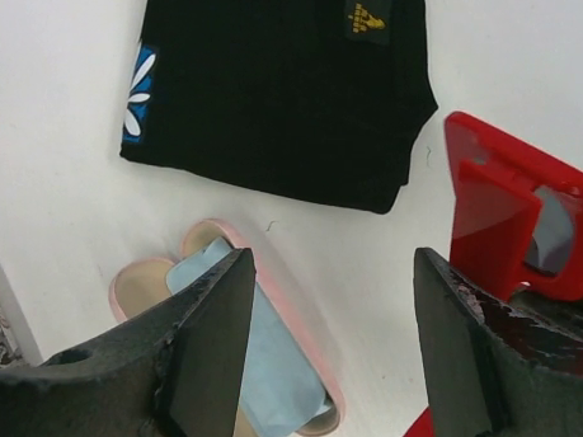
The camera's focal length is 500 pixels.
Prompt: hey which is further back, pixel (184, 61) or pixel (507, 146)
[A] pixel (507, 146)
[B] pixel (184, 61)
Response: [B] pixel (184, 61)

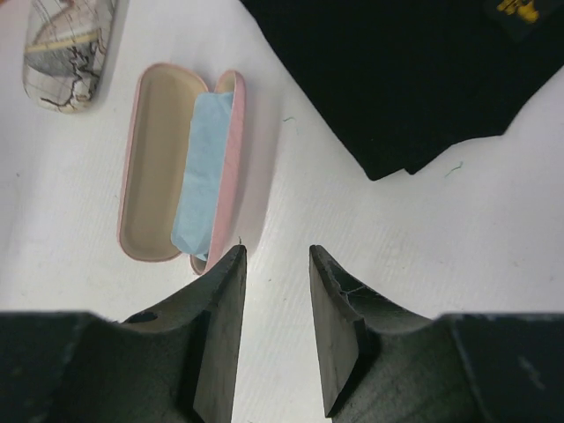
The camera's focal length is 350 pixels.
Prompt: hey which is further back, pixel (352, 26) or pixel (68, 166)
[A] pixel (352, 26)
[B] pixel (68, 166)
Response: [B] pixel (68, 166)

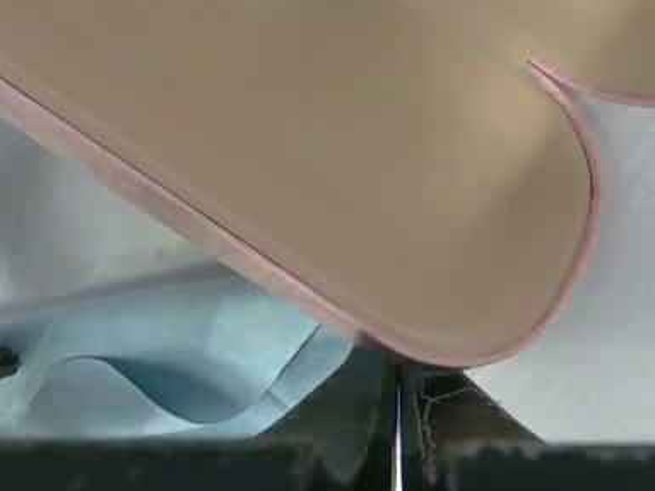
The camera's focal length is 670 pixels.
Prompt: hey which is further back, pixel (477, 406) or pixel (247, 325)
[A] pixel (247, 325)
[B] pixel (477, 406)
Response: [A] pixel (247, 325)

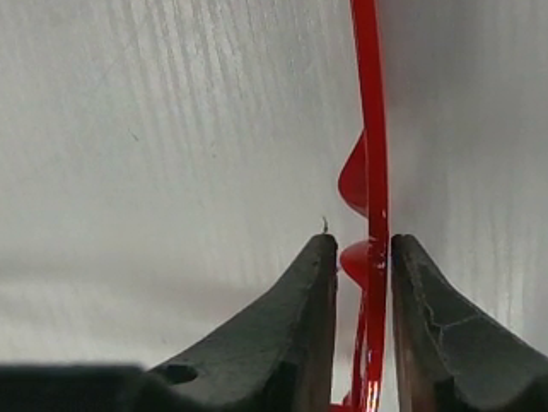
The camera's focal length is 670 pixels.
Prompt: hey which is further back, pixel (222, 243) or pixel (422, 7)
[A] pixel (422, 7)
[B] pixel (222, 243)
Response: [B] pixel (222, 243)

